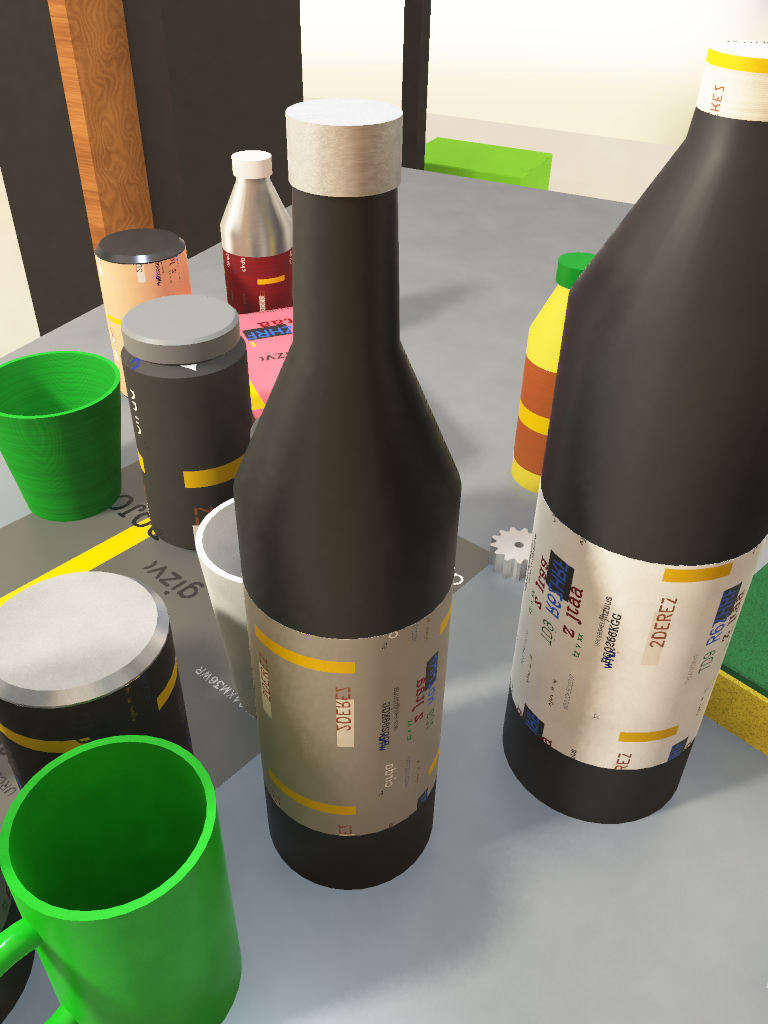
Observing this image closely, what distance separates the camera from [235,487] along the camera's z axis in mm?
285

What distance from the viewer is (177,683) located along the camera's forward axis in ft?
1.195

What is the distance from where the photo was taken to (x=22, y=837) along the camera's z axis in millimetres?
289

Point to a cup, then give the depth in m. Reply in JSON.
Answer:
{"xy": [66, 444], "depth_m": 0.532}

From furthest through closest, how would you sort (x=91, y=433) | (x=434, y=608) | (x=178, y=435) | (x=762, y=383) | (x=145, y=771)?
(x=91, y=433) > (x=178, y=435) > (x=145, y=771) > (x=434, y=608) > (x=762, y=383)

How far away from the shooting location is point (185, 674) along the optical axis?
47.0 cm

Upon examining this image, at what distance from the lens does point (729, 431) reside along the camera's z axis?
10.85 inches

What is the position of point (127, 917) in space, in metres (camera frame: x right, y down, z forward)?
(-0.076, 0.120, 0.258)

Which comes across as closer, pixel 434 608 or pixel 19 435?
pixel 434 608

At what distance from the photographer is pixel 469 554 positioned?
1.821 feet

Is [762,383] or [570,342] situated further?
[570,342]

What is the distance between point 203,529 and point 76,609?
74mm

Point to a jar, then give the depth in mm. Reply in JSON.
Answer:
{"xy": [186, 407], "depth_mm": 485}

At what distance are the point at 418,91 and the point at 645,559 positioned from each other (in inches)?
113.07

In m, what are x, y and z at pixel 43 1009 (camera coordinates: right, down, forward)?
(-0.130, 0.189, 0.333)

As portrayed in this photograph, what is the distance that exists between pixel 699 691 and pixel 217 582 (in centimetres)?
20.8

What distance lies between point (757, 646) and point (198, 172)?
1.489 meters

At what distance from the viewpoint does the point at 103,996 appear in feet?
0.929

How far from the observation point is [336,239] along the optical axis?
0.229 metres
